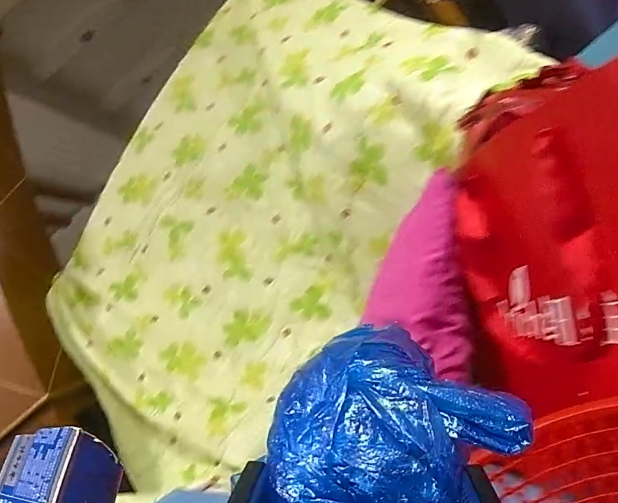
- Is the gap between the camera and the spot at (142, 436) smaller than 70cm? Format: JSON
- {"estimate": false}
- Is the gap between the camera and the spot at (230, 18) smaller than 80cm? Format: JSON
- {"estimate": false}
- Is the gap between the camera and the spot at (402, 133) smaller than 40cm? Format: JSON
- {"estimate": false}
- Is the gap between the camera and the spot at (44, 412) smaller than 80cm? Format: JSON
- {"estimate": false}
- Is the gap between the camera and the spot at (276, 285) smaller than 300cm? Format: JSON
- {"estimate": true}
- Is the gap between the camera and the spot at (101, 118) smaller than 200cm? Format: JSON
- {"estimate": false}
